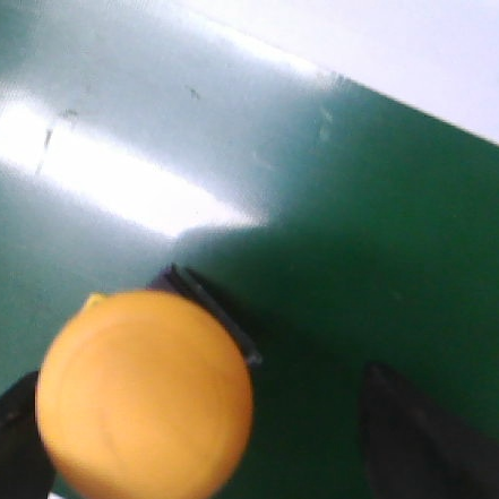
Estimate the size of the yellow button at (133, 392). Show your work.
Real size ≈ 3.5 cm
Endpoints: (66, 326), (224, 483)
Apparent size = √((224 − 66)² + (483 − 326)²) = 223 px
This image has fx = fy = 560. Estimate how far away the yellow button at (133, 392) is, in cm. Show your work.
Distance from the camera = focal length × real size / apparent size = 560 × 3.5 / 223 = 8.8 cm
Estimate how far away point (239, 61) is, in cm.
16.9
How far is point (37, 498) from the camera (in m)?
0.102
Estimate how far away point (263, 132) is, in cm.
16.9
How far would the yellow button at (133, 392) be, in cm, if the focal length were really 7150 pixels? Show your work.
Distance from the camera = focal length × real size / apparent size = 7150 × 3.5 / 223 = 112.2 cm
